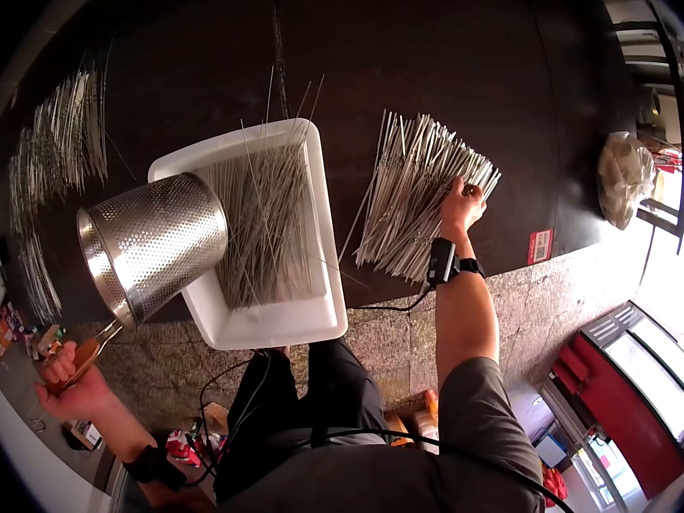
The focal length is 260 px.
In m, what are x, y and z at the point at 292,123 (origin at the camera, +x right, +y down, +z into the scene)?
(-0.076, -0.199, 0.353)

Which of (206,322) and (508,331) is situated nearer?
(206,322)

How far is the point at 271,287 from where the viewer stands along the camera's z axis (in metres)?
0.580

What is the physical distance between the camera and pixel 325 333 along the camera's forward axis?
0.516 meters

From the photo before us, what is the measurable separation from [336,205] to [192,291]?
34.9 cm

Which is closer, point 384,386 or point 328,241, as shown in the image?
point 328,241

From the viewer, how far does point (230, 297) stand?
0.574 m

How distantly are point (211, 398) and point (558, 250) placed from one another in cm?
192.4

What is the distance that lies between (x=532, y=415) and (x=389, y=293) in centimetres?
323.2

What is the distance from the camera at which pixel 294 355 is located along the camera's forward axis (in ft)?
4.182

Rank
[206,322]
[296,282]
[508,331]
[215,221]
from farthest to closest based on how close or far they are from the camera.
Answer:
[508,331], [296,282], [206,322], [215,221]

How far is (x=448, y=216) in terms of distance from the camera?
454 millimetres

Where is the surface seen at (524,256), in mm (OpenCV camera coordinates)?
(518, -1, 619)

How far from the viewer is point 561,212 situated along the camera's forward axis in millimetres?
571

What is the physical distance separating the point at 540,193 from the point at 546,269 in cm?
97.2

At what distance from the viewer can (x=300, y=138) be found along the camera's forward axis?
14.73 inches

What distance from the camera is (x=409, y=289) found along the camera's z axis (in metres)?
0.618

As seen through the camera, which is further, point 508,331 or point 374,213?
point 508,331

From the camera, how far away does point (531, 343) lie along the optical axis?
145.4cm

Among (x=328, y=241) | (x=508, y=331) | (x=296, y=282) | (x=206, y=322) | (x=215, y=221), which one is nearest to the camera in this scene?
(x=215, y=221)

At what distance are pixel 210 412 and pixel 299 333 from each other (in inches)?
56.56

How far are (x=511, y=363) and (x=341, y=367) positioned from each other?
1.617 m

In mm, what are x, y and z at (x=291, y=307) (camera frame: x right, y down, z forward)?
(-114, 116, 581)
